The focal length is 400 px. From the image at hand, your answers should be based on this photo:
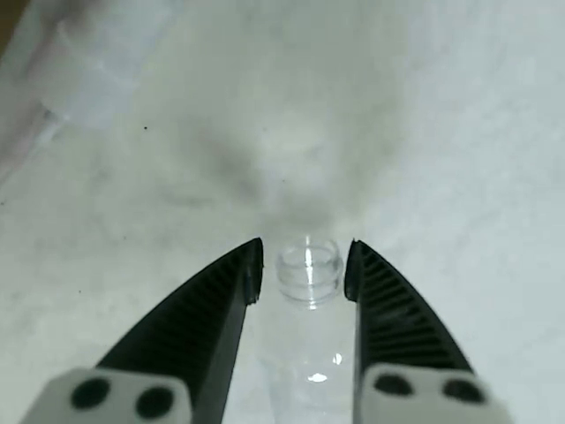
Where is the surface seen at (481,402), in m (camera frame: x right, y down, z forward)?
(0.036, 0.035, 0.074)

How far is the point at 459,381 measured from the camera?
78 millimetres

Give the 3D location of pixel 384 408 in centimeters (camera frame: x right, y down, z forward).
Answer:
(1.7, 3.6, 7.3)

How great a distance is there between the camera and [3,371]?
18.4 centimetres

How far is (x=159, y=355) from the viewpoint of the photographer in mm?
88

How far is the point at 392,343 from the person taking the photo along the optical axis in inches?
3.59

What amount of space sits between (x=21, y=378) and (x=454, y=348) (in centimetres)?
19.5

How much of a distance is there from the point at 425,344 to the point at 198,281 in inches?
2.46

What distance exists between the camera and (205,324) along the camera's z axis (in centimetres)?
9.9

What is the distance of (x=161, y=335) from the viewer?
9.4 cm

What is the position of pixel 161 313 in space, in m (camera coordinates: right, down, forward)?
(-0.032, 0.025, 0.100)

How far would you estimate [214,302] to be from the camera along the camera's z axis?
4.22 inches

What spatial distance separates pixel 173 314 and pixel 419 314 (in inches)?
2.43

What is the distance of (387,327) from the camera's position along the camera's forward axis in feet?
0.315

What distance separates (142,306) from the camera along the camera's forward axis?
16.6cm
